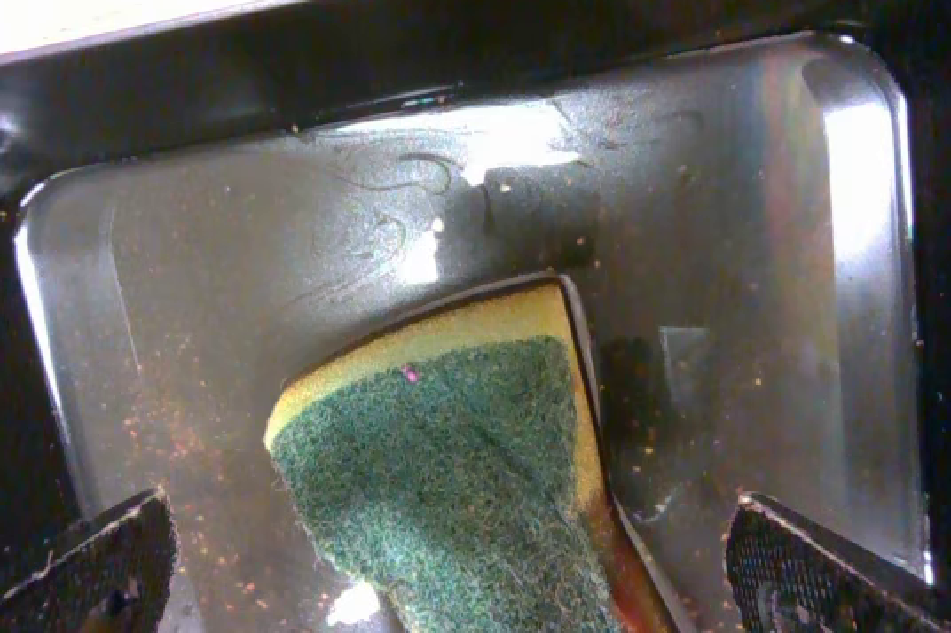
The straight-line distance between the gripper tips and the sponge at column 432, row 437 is 1.6 centimeters.
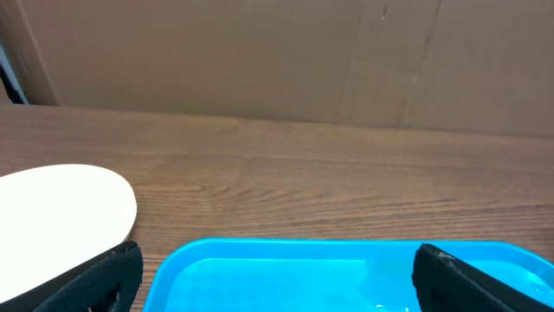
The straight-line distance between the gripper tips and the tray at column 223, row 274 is 20.8 centimeters.
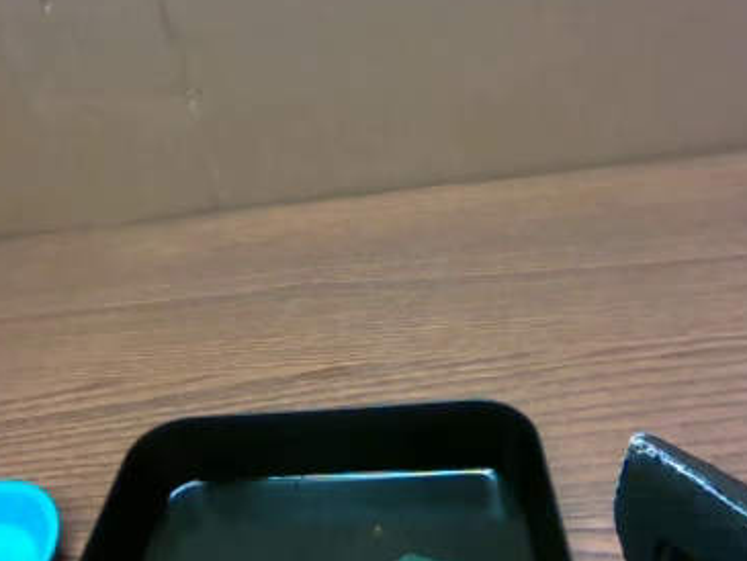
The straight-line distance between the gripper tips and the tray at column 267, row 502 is 24.8 centimeters.
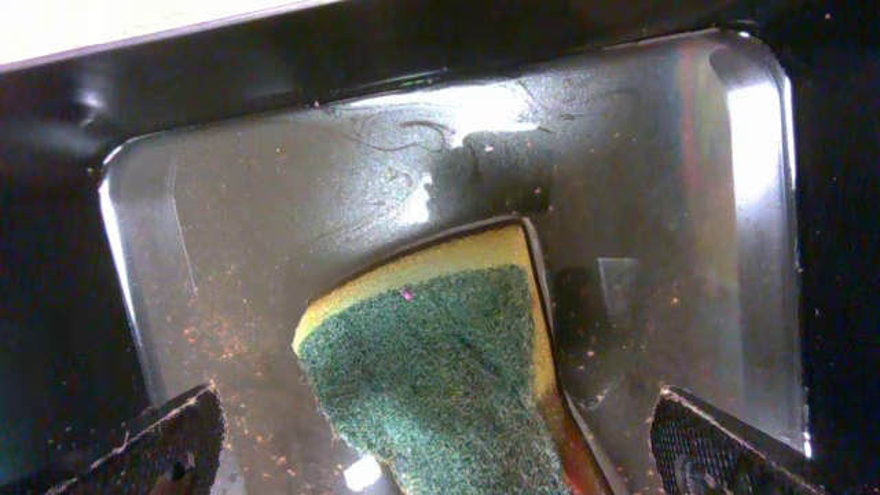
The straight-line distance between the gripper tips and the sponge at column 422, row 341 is 1.6 centimeters.
